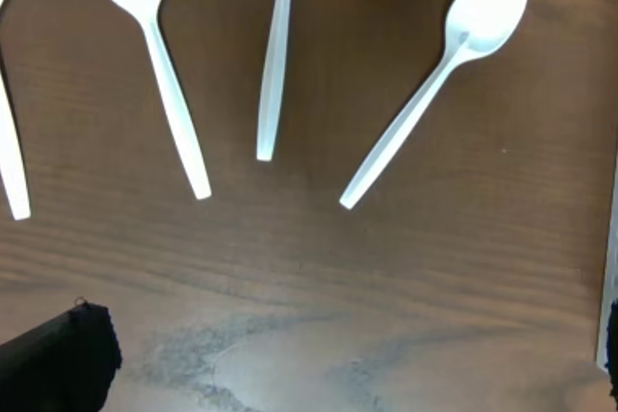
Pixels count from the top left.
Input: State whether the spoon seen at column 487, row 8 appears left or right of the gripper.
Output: Right.
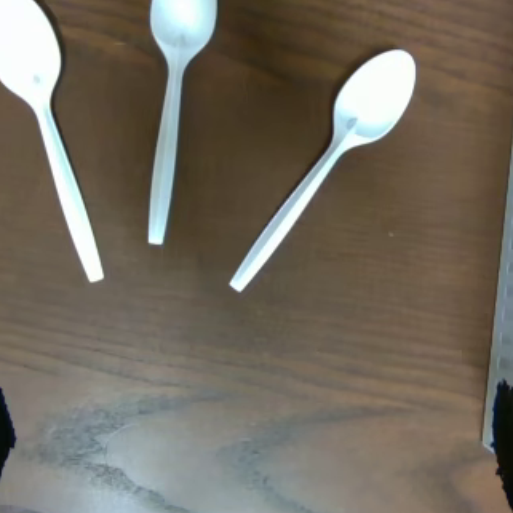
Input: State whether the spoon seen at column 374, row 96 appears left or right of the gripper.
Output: Right.
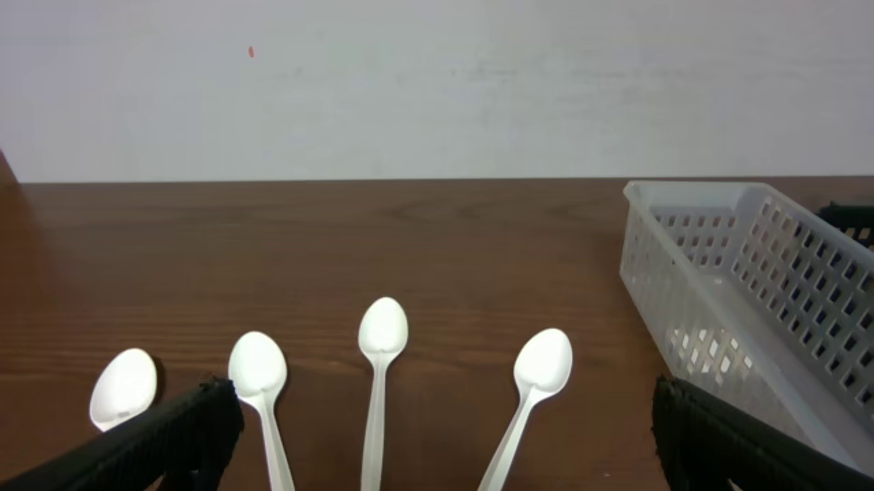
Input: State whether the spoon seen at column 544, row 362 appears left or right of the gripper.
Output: Right.
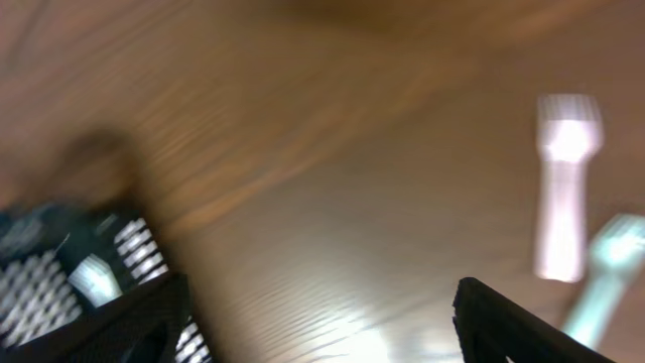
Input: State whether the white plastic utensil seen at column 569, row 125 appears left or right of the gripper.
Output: Right.
